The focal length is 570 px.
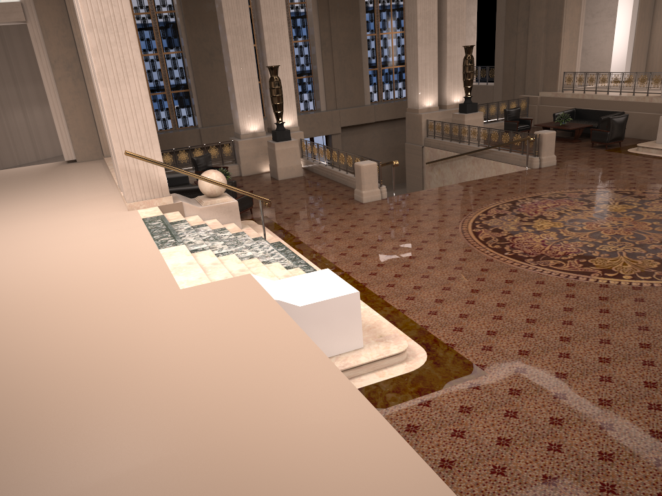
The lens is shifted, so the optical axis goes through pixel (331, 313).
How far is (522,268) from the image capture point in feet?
27.1

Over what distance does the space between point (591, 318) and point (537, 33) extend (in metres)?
15.8

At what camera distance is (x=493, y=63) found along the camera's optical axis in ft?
87.5

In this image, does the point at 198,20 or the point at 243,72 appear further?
the point at 198,20

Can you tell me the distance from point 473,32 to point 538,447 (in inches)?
878

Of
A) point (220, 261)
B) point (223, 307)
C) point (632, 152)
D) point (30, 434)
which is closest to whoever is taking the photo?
point (30, 434)

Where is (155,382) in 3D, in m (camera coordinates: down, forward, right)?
(0.52, 4.29, -1.32)

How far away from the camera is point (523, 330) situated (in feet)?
21.4

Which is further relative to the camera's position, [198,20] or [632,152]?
[198,20]

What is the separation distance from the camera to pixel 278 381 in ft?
13.6

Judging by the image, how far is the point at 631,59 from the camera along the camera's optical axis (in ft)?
67.4

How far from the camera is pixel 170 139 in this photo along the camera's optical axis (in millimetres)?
21292

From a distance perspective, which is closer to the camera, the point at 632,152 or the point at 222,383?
the point at 222,383

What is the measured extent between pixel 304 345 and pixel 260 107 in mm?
12897

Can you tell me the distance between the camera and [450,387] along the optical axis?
5608 mm

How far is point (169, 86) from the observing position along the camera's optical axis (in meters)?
21.5

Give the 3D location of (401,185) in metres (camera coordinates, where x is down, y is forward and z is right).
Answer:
(-5.88, 26.21, 3.26)

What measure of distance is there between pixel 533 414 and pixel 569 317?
2099 mm

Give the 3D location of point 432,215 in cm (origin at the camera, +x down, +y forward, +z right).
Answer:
(-190, 1102, 197)

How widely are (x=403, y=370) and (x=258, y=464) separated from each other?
2907mm

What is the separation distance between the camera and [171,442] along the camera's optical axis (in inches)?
141

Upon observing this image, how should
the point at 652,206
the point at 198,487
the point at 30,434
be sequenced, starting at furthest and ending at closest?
the point at 652,206 > the point at 30,434 > the point at 198,487

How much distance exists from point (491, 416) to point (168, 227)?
537cm
